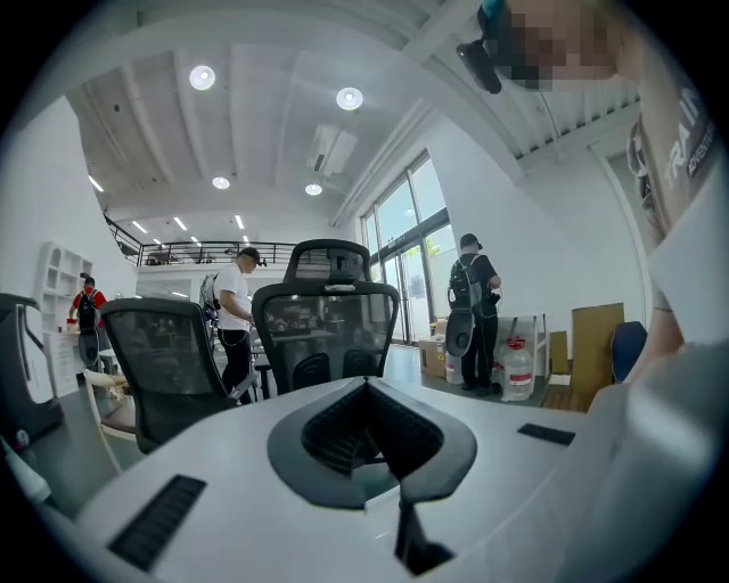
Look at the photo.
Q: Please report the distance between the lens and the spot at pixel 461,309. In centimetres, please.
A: Approx. 146.3 cm
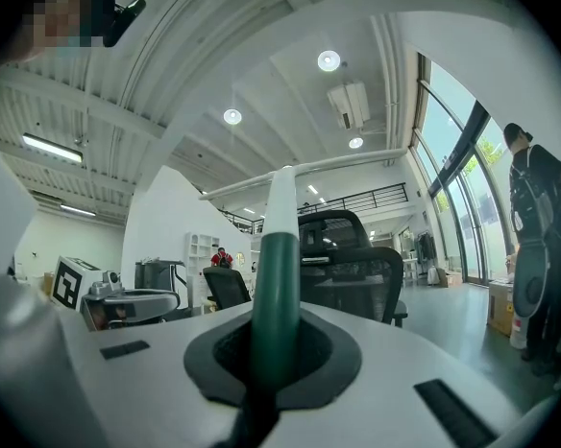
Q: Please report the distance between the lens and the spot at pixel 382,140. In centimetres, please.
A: Approx. 401.8 cm
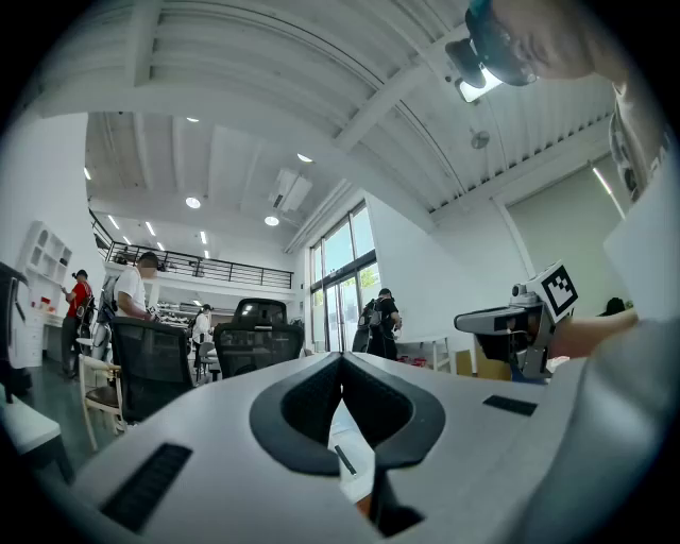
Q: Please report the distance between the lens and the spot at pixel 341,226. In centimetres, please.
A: Approx. 474.0 cm
